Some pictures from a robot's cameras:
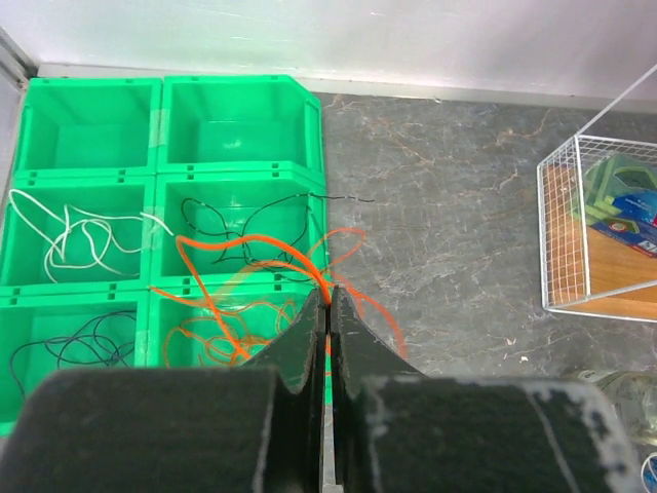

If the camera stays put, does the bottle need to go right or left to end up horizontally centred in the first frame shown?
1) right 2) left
2
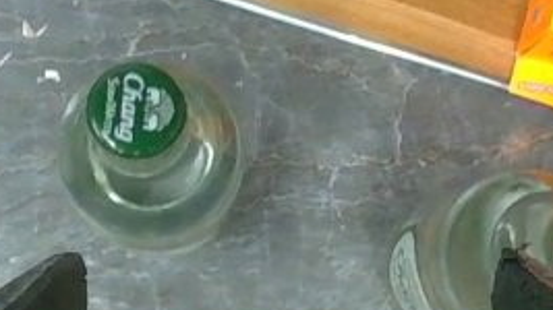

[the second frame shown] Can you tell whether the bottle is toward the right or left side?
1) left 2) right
1
